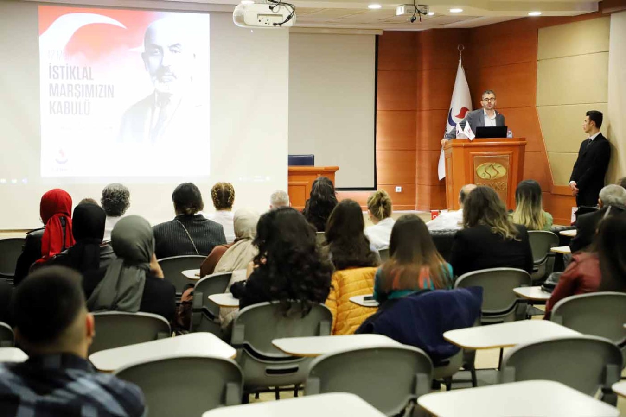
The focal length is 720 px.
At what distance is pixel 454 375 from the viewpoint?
14.5 ft

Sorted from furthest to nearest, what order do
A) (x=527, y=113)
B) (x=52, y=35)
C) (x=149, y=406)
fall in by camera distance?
(x=527, y=113) > (x=52, y=35) > (x=149, y=406)

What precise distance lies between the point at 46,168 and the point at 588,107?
7.33m

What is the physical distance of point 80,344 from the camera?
4.99 feet

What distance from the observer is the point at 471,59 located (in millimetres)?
12398

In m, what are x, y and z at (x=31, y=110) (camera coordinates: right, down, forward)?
(-3.60, -1.26, 9.27)

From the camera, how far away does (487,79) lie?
1205 cm

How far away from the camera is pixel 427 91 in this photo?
12508mm

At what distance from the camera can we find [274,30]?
10.2 m

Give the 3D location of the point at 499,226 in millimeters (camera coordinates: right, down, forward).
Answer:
(1140, 109, 4418)

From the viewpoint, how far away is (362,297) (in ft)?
11.4

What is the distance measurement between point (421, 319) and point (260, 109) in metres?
7.59

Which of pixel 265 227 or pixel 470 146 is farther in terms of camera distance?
pixel 470 146

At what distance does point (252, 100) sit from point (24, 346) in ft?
28.9

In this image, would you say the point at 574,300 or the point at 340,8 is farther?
the point at 340,8

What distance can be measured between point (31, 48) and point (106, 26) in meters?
0.98

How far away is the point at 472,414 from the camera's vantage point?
6.16 ft

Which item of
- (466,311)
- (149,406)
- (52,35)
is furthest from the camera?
(52,35)

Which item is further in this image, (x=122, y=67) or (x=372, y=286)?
(x=122, y=67)

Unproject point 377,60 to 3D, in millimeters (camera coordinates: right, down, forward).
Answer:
(1114, -2551, 12461)

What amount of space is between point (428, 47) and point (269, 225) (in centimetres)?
979

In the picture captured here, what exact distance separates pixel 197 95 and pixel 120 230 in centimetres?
693

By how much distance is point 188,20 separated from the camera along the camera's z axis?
9672mm
